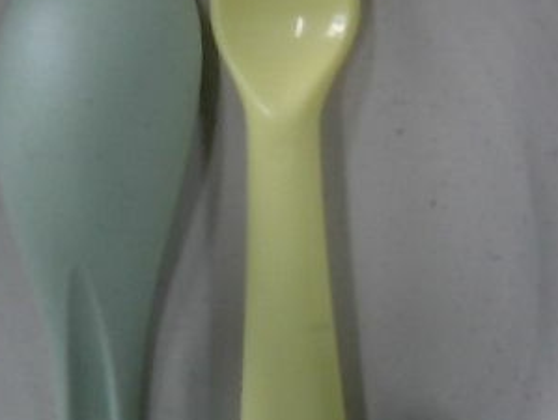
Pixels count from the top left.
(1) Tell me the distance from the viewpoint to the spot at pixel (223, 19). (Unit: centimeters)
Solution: 14.9 cm, roughly.
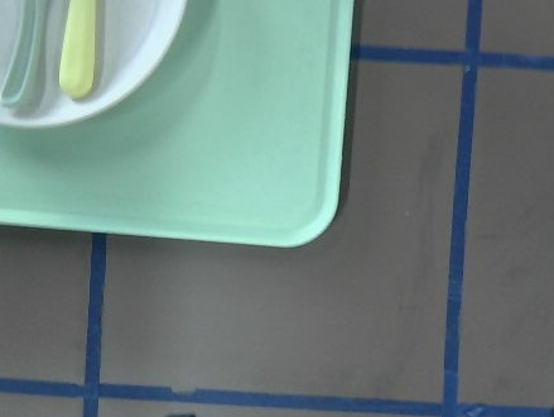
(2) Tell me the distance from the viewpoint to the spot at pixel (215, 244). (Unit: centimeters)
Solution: 40.1 cm, roughly.
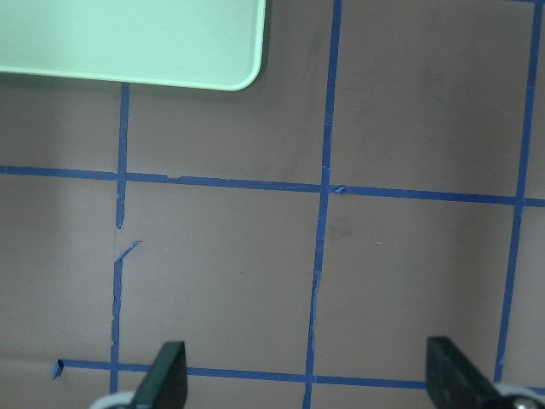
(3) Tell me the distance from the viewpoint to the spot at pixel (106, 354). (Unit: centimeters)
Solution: 49.4 cm, roughly.
